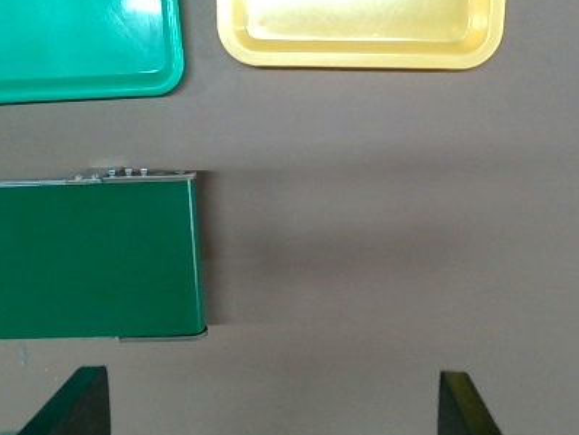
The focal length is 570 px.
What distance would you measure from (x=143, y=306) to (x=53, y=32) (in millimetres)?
276

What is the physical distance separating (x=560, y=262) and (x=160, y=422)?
470 millimetres

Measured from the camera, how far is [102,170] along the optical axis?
0.575m

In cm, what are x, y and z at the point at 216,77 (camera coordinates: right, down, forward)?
(-7.1, -13.7, 54.6)

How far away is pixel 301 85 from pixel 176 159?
0.146 m

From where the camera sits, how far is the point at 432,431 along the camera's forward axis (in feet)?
2.103

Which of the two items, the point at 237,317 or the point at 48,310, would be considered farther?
the point at 237,317

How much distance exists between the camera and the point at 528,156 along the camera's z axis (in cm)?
55.5

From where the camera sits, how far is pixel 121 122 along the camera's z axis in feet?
1.842

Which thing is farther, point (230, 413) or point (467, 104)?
point (230, 413)

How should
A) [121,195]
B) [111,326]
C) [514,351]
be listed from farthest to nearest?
[514,351] > [111,326] > [121,195]

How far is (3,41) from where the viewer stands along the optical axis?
545 mm

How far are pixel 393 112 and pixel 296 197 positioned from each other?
0.129 metres

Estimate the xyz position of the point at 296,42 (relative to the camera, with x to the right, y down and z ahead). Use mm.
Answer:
(6, -168, 533)

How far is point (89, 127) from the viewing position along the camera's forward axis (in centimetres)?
56.4

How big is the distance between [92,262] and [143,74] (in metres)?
0.184

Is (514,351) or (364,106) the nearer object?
(364,106)

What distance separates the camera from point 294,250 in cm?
59.0

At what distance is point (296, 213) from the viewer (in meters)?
0.579

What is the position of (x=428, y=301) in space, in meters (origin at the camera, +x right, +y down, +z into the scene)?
(0.148, 0.089, 0.600)

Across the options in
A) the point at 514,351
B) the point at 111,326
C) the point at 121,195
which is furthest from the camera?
the point at 514,351

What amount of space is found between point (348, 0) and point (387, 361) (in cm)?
38.0

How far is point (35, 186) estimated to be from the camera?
511 millimetres
